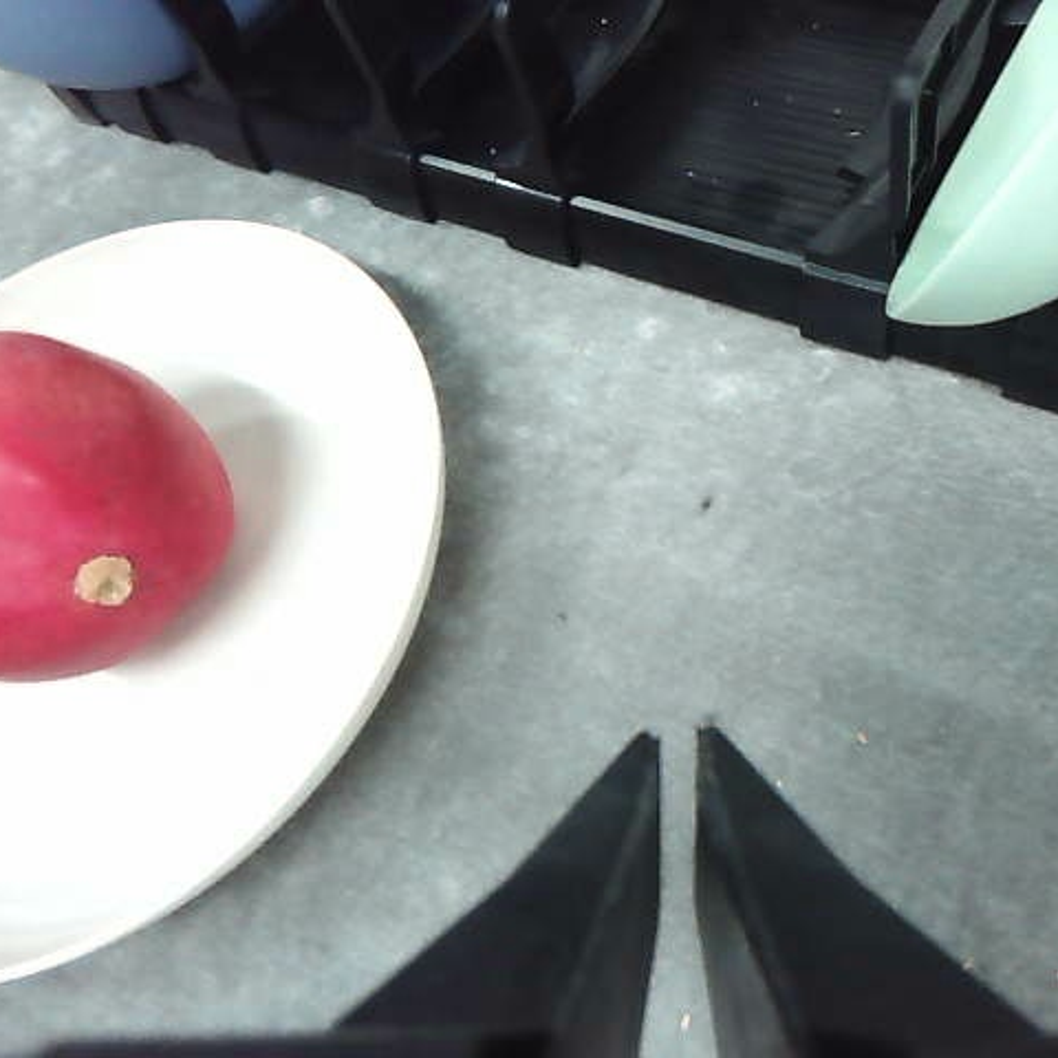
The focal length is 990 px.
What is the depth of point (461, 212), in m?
0.288
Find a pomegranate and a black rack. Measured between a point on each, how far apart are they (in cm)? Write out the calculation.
Pomegranate: pixel (91, 490), depth ≈ 20.3 cm
Black rack: pixel (737, 153), depth ≈ 27.6 cm
Difference across the image ≈ 16.6 cm
Depth difference = 27.6 - 20.3 = 7.3 cm
Distance = √(difference across the image² + depth difference²) = √(16.6² + 7.3²) = 18.1 cm
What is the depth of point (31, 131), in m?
0.364
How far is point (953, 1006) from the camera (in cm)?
7.0
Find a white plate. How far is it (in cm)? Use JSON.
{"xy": [111, 792], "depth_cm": 23.7}
